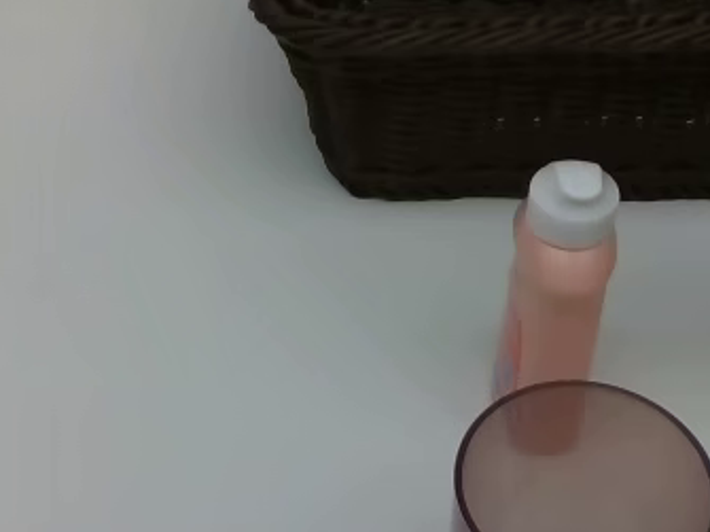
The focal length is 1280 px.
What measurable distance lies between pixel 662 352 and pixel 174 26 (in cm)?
29.9

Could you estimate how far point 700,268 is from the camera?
54.1cm

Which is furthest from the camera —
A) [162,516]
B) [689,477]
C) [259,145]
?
[259,145]

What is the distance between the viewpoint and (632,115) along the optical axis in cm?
51.9

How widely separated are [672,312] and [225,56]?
0.255m

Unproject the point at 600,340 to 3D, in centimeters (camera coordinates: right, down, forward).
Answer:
(9.8, 3.0, 51.1)

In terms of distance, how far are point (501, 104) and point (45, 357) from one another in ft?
0.669

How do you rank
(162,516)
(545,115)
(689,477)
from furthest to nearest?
(545,115), (162,516), (689,477)

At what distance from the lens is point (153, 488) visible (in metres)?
0.460

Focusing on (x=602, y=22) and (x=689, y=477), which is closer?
(x=689, y=477)

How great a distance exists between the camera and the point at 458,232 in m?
0.555

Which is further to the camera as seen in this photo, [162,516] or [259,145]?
[259,145]

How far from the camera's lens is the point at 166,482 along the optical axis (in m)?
0.462

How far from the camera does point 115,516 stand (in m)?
0.451

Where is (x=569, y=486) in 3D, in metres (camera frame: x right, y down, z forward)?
(0.064, 0.066, 0.380)

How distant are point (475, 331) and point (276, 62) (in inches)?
7.61

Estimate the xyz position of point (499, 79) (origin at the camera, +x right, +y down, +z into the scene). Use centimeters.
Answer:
(5.5, -7.1, 49.9)

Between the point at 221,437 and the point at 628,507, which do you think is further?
the point at 221,437

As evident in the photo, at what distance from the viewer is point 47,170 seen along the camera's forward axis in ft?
1.897

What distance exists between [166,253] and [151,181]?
0.151 feet

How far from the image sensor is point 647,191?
56.3 centimetres

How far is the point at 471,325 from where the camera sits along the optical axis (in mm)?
518

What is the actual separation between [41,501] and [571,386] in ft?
0.674
